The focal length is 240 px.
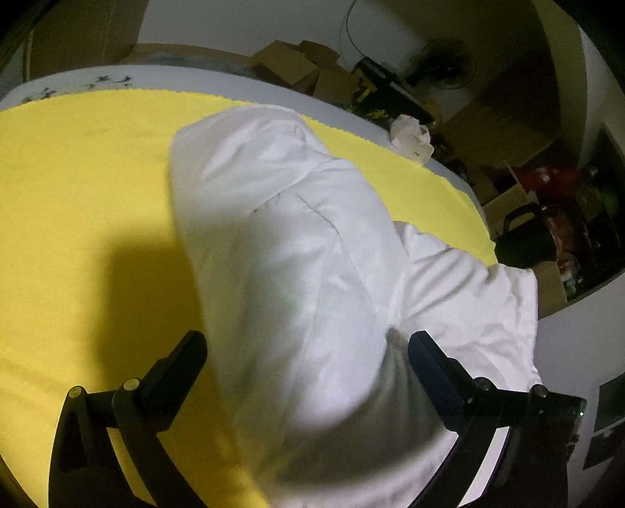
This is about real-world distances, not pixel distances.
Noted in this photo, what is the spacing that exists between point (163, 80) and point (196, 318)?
356mm

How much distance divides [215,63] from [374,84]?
886 millimetres

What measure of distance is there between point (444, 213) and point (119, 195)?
52.3 centimetres

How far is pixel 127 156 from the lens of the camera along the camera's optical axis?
6.11 inches

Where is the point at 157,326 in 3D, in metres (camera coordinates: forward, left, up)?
(0.128, 0.099, -0.044)

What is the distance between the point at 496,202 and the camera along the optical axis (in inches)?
50.36

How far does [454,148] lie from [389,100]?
1.063 meters

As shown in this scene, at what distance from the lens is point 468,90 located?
140.2cm

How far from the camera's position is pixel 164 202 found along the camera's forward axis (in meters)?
0.162

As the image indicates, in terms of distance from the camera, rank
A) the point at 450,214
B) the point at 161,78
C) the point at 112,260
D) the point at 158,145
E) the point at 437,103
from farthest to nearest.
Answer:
the point at 437,103 > the point at 450,214 > the point at 161,78 > the point at 158,145 > the point at 112,260

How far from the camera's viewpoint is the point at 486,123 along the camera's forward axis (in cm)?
144.2

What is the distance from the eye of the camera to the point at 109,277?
0.120m

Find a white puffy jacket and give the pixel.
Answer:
(297, 250)

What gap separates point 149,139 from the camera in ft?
0.568

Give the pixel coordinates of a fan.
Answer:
[445,67]

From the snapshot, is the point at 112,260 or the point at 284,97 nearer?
the point at 112,260

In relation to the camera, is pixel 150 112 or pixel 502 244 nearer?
pixel 150 112

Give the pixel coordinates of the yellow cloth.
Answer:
(86,164)

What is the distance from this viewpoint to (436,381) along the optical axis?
75 millimetres

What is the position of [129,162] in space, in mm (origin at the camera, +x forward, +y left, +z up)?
(154, 160, 85)
